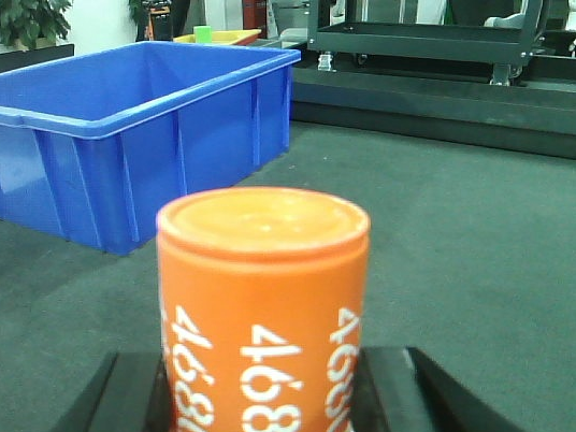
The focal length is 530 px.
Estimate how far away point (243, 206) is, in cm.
10.8
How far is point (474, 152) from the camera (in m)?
0.888
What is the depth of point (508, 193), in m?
0.749
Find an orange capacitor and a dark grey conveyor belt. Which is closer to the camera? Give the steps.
Orange capacitor: at (263, 313), depth ≈ 9.0 cm
Dark grey conveyor belt: at (470, 235), depth ≈ 66.3 cm
Depths: 9.0 < 66.3
Answer: orange capacitor
